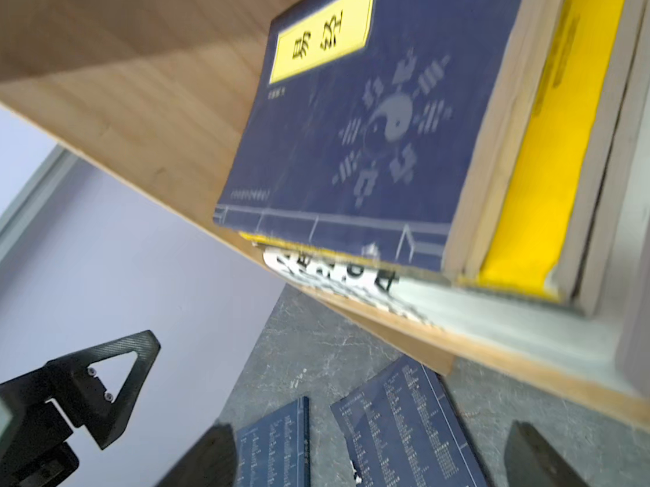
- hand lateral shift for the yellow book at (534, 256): right 2 in
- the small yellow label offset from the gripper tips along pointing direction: 6 in
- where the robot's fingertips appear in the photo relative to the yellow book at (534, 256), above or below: below
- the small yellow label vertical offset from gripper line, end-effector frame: up 3 in
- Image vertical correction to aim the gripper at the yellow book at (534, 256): up
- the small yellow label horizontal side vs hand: left
